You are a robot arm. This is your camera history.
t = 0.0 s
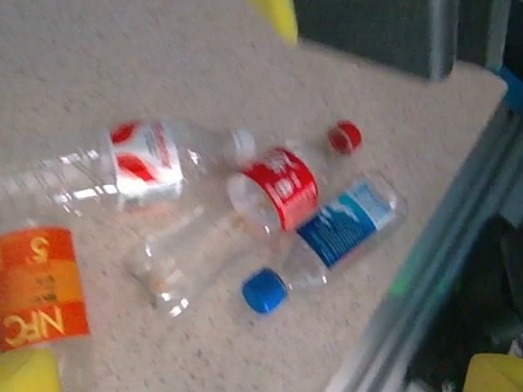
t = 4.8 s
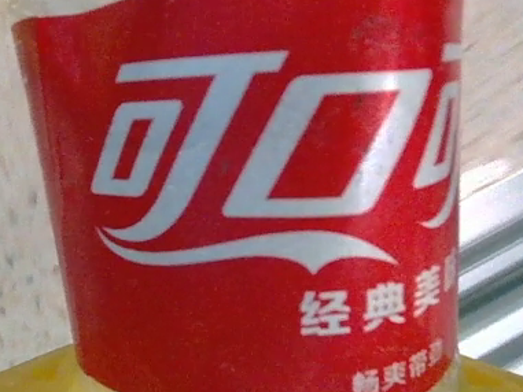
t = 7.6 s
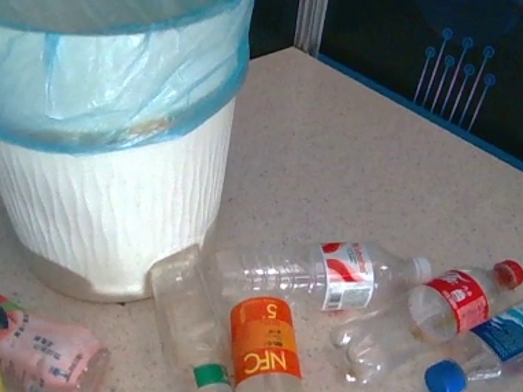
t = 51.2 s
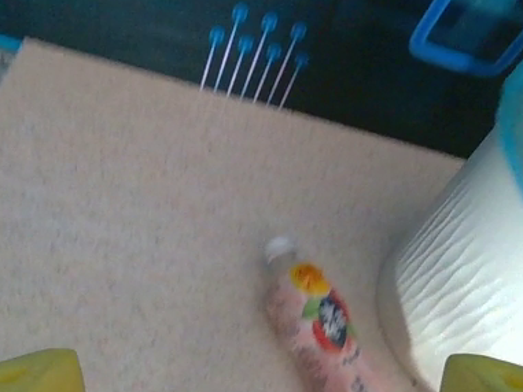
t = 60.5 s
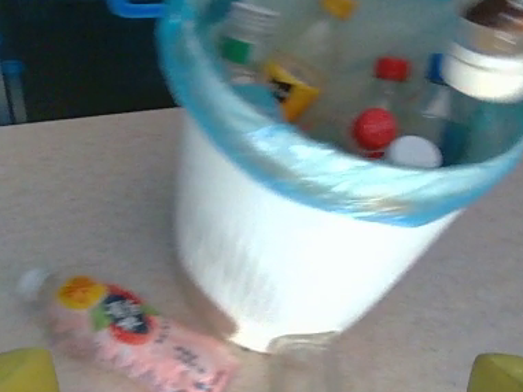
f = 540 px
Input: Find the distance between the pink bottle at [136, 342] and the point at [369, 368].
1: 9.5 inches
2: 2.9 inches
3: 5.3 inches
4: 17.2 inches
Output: 1
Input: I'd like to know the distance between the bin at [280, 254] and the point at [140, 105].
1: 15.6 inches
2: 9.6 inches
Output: 1
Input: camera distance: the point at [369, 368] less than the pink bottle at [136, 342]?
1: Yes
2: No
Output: 2
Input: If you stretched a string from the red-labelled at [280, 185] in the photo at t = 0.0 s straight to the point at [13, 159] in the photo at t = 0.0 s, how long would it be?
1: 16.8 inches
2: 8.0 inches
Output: 2
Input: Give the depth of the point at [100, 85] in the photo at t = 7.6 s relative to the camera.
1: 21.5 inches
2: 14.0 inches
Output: 2
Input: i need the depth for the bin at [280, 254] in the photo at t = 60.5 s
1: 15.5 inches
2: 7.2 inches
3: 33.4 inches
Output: 1
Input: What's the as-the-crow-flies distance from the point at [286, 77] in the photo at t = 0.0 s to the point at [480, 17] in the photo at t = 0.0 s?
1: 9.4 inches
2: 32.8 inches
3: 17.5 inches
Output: 3
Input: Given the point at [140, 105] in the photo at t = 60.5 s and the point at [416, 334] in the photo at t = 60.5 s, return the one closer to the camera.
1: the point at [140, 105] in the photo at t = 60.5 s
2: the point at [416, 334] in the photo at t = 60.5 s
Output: 2
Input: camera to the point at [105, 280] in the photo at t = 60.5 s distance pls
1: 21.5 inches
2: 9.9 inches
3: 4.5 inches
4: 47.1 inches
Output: 1
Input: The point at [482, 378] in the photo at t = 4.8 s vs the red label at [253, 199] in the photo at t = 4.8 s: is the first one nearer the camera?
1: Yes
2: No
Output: 2
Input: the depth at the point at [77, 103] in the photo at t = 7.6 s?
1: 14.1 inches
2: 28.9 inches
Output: 1
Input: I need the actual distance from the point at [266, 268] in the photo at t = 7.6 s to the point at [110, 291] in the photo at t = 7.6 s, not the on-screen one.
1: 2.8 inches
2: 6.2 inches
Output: 2
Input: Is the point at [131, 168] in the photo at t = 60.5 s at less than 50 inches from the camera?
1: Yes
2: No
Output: 1
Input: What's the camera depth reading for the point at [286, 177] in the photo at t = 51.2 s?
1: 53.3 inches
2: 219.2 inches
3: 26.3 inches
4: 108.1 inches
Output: 3
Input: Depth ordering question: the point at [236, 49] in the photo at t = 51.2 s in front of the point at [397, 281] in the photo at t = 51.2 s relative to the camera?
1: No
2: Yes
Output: 1
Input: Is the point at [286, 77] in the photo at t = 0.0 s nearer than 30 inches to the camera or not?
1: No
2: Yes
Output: 2
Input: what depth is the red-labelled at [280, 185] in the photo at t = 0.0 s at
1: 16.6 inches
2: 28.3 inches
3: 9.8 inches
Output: 1
